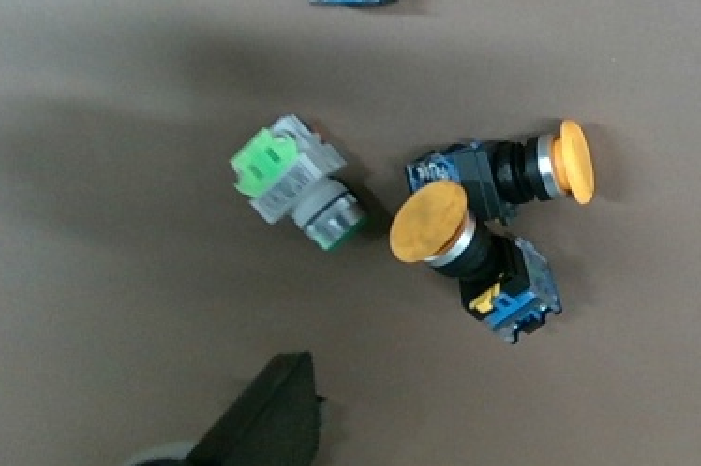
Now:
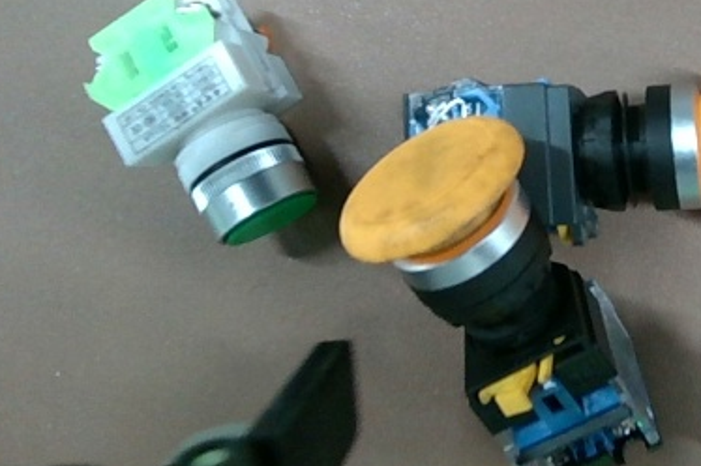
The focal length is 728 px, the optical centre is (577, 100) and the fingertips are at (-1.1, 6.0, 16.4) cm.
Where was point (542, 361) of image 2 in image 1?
[495, 286]
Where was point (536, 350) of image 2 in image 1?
[492, 281]
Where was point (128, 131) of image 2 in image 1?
[265, 206]
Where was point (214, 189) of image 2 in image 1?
[317, 227]
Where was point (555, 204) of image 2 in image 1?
[490, 207]
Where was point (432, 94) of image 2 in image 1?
[418, 163]
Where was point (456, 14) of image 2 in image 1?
[420, 102]
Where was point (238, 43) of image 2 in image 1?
[308, 147]
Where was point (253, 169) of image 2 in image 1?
[335, 213]
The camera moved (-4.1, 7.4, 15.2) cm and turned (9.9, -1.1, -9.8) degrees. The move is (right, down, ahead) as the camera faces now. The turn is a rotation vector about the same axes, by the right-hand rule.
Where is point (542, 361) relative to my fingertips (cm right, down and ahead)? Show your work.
Match in image 1: (495, 286)
Lens distortion: small
Without the rotation = (495, 286) rotated by (-9.9, 1.1, 9.8) degrees = (461, 409)
Disparity in x = 461 − 542 = -81 px
Pixels from centre = 461 − 577 = -116 px
Depth = (focal length × move right − pixels from centre × move ahead) / disparity = (728 × (-4.1) − (-116) × 15.2) / (-81) = (-2984.8 − (-1763.2)) / (-81) = -1221.6 / (-81) = 15.1 cm
Right of the camera = (x − centre x) × depth / focal length = (542 − 577) × 15.1 / 728 = -0.7 cm
Down from the camera = (y − centre y) × depth / focal length = (361 − 100) × 15.1 / 728 = 5.4 cm
Offset = (right, down, depth) − fingertips = (-0.7, 5.4, 15.1) − (-1.1, 6.0, 16.4) = (0.4, -0.6, -1.3) cm
Would closing now pinch that exact spot? yes
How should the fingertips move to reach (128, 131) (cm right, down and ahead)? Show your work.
Match in image 1: (265, 206)
Lens distortion: small
Without the rotation = (265, 206) rotated by (-9.9, 1.1, 9.8) degrees = (246, 281)
Disparity in y = 281 − 131 = 150 px
Pixels from centre = 281 − 100 = 181 px
Depth = (focal length × move down − pixels from centre × move ahead) / disparity = (728 × 7.4 − 181 × 15.2) / 150 = (5387.2 − 2751.2) / 150 = 2636 / 150 = 17.6 cm
Right of the camera ≈ -11.0 cm
Down from the camera ≈ 0.8 cm
Offset = (right, down, depth) − fingertips = (-11.0, 0.8, 17.6) − (-1.1, 6.0, 16.4) = (-9.9, -5.2, 1.2) cm
Would closing now pinch that exact spot? no
